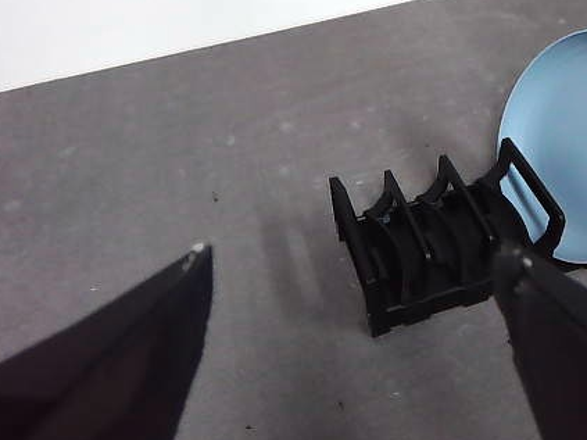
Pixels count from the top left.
1. Which way is the black plate rack @ <423, 250> from the gripper, left or right?
right
2. What distance along the pointing axis separates the jaws from the black plate rack @ <423, 250> in millimetres?
about 325 millimeters
